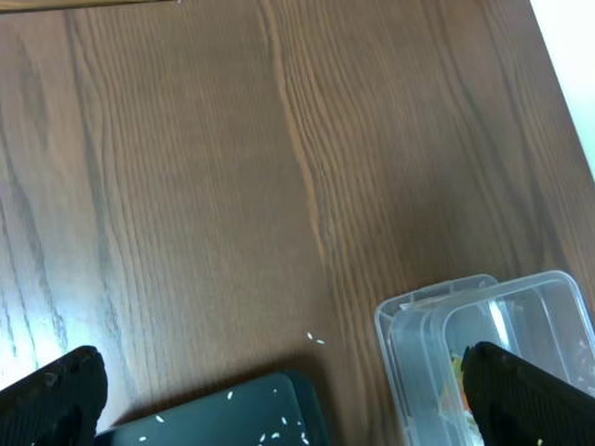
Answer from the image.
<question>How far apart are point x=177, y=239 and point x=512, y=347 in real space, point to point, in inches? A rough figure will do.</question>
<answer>13 inches.</answer>
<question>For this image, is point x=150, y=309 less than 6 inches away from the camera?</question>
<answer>No.</answer>
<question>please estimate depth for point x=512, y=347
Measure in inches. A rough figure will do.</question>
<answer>16 inches.</answer>
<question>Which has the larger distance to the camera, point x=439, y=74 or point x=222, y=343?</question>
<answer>Point x=439, y=74.</answer>
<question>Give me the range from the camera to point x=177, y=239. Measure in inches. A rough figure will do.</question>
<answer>14 inches.</answer>
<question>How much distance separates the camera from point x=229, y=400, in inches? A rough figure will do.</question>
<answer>14 inches.</answer>
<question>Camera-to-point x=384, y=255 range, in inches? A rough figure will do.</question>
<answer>16 inches.</answer>
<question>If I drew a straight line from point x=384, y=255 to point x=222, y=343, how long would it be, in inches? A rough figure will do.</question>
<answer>7 inches.</answer>
